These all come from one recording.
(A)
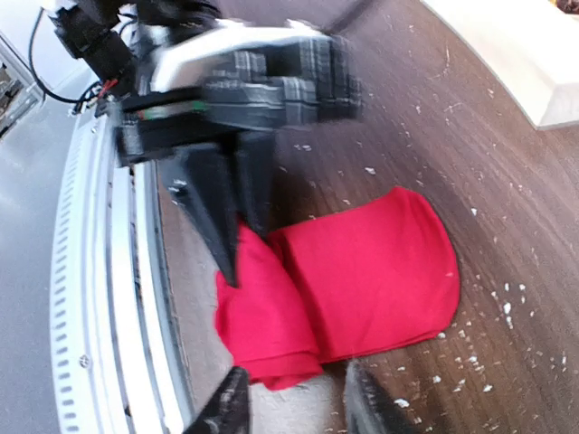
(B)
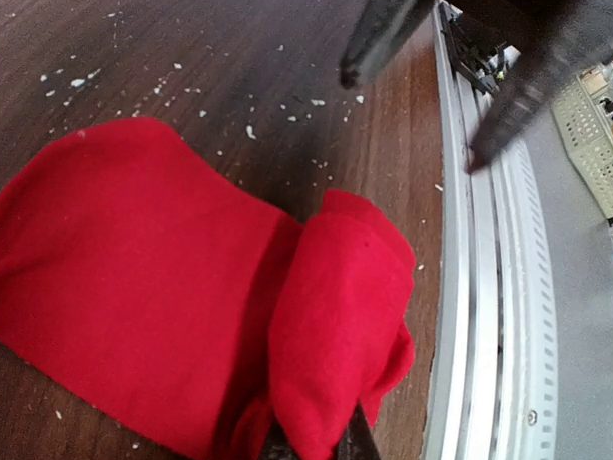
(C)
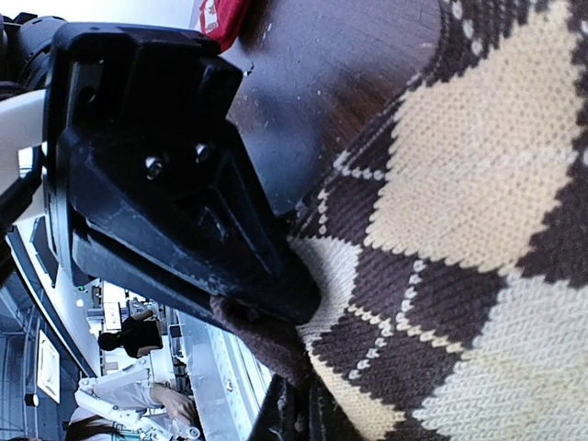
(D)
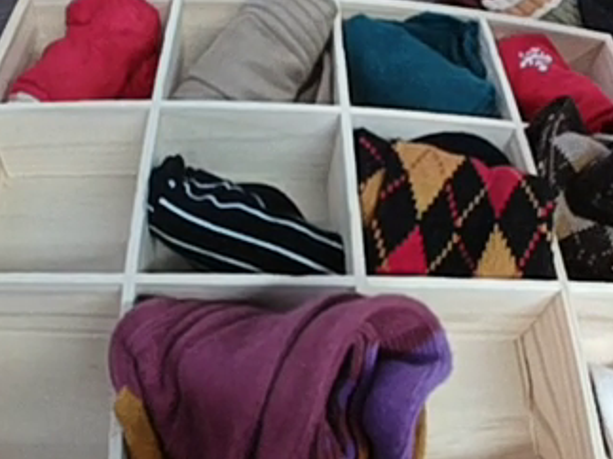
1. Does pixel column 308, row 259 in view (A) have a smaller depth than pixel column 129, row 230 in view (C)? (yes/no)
no
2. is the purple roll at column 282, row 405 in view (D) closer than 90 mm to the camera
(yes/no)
no
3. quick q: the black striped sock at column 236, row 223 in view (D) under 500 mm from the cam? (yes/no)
yes
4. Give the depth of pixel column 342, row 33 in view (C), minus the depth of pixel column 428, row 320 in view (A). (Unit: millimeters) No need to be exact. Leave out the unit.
-57
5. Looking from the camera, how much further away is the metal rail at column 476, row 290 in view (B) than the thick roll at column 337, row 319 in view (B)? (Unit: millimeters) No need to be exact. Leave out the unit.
91
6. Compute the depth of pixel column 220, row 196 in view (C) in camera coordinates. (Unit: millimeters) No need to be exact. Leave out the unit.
115
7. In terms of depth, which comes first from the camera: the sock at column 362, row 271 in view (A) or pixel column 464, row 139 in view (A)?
sock at column 362, row 271 in view (A)
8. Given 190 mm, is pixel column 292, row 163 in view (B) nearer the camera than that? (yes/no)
yes
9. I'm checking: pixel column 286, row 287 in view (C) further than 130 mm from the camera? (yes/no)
no
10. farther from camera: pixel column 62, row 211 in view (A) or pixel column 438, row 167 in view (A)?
pixel column 62, row 211 in view (A)
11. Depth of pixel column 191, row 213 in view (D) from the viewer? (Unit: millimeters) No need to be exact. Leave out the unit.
248
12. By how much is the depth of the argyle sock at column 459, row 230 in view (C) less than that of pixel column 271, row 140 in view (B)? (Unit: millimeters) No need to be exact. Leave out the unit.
87
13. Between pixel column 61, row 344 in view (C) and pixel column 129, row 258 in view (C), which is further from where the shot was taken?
pixel column 61, row 344 in view (C)
